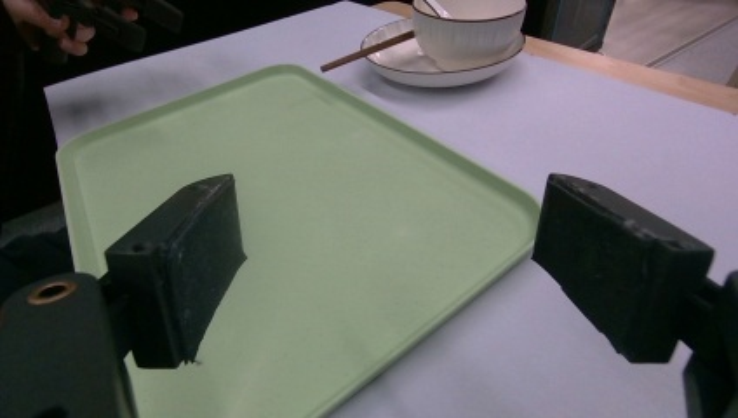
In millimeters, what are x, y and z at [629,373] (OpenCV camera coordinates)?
(122, 77, 175)

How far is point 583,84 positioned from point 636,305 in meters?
0.385

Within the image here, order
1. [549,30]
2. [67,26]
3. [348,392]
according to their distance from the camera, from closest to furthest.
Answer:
[348,392]
[67,26]
[549,30]

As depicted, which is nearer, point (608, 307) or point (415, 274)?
point (608, 307)

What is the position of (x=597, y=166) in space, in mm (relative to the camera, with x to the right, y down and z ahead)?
(176, -32, 289)

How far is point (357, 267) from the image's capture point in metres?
0.235

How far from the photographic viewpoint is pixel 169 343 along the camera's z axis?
70 mm

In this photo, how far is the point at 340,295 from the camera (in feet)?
0.727

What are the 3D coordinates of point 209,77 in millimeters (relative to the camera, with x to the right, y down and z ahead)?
(-208, -172, 495)

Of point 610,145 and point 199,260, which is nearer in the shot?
point 199,260

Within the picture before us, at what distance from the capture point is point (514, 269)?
8.85 inches

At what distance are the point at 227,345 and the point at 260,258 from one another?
0.061 m

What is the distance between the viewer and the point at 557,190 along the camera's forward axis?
0.092 m

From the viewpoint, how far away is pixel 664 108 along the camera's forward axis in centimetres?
33.8

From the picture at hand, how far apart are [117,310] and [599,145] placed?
0.343m

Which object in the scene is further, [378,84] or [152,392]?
[378,84]

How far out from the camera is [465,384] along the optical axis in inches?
7.05

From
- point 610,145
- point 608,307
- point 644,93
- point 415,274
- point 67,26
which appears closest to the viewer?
point 608,307

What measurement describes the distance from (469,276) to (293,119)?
0.806ft

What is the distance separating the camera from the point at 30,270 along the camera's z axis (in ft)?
0.945

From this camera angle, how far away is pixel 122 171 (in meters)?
0.344

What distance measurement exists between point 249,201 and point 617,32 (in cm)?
319.4
